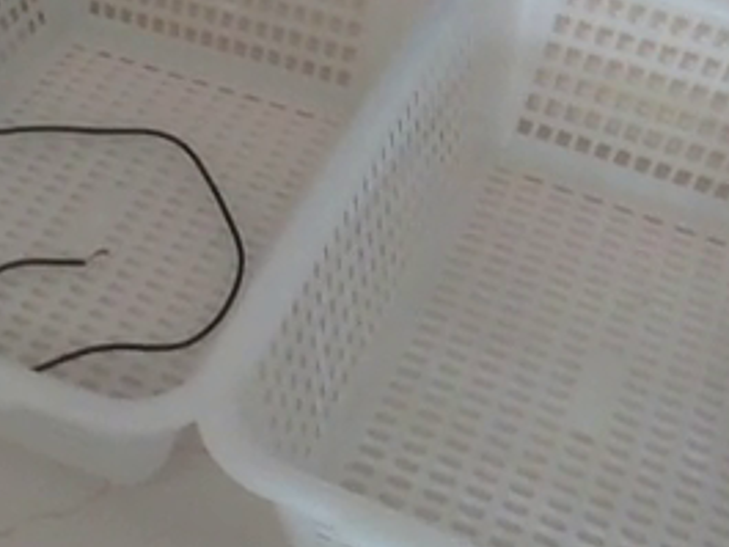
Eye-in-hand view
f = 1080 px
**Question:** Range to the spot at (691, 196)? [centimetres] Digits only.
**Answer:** 58.8

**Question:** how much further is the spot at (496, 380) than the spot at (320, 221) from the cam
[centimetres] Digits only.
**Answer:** 8.6

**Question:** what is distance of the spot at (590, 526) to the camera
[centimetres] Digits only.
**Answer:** 45.1

